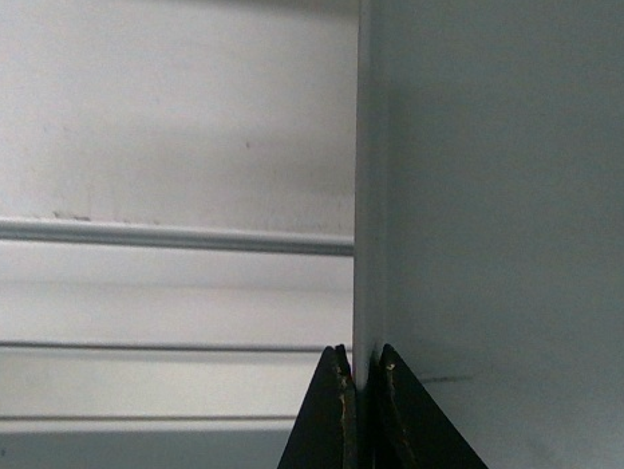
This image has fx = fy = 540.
[request] Distance from camera: which is greater, pixel [411, 422] or the tray at [534, 180]?
[reply] tray at [534, 180]
[request] how far away is pixel [366, 414] from the camera in this shot
Measure in cm. Digits only.
[reply] 8.9
[request] dist pixel [153, 106] to the tray at [534, 180]? Measure in cm. Digits only.
[reply] 17.7
[request] I want to know how far pixel [172, 271] is from the camera. Measure in cm. Digits only.
[reply] 24.5
[request] Farther one, pixel [308, 261] or pixel [442, 152]?
[reply] pixel [308, 261]
[request] How far apart, point to point, are pixel [308, 261] and pixel [451, 369]? Measure in cm. Digits only.
[reply] 14.2
[request] Who is nearer to the camera, pixel [451, 369] or pixel [153, 106]?
[reply] pixel [451, 369]
